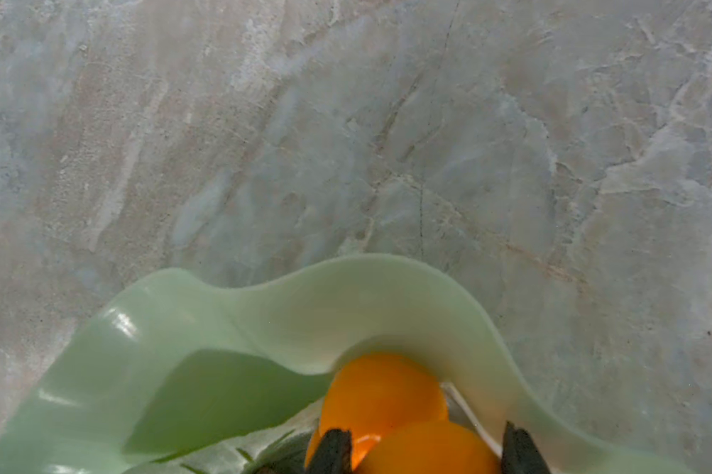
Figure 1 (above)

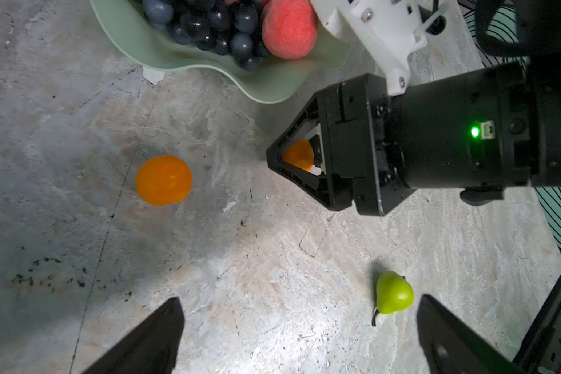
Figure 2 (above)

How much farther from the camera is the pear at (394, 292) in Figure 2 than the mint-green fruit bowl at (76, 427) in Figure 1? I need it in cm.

7.5 centimeters

